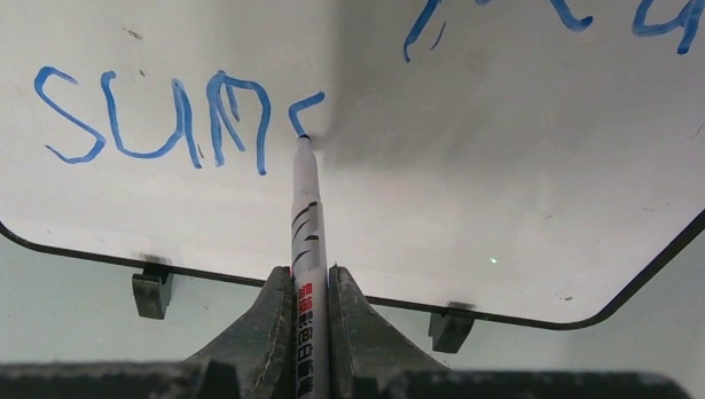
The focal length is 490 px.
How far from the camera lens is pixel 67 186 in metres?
0.203

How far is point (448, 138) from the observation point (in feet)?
0.556

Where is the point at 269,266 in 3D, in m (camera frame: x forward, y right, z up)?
(0.231, -0.040, -0.032)

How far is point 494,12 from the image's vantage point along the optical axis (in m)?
0.138

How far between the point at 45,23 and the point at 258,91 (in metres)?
0.069

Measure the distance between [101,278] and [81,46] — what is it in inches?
5.72

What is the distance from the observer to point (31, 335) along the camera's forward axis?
25.2 centimetres

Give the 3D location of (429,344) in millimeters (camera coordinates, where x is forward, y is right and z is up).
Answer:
(268, 41, -79)

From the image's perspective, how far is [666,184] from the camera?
0.177 meters

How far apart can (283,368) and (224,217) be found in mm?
146

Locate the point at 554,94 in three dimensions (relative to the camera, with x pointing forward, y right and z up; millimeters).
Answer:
(155, 61, 32)

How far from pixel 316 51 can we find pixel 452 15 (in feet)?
0.130

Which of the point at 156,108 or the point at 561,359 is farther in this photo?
the point at 561,359

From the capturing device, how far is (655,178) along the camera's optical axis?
17.5 cm

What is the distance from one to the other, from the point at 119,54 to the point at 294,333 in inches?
4.49

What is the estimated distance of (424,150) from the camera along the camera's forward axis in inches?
6.85

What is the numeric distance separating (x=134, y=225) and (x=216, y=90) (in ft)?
0.300

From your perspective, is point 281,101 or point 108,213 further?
point 108,213

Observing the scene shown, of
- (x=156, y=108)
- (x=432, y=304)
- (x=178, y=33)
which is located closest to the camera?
(x=178, y=33)

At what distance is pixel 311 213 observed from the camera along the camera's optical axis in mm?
147

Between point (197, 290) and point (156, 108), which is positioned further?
point (197, 290)

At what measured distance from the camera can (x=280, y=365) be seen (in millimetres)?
75

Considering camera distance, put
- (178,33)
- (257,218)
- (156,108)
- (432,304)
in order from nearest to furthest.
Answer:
(178,33)
(156,108)
(257,218)
(432,304)
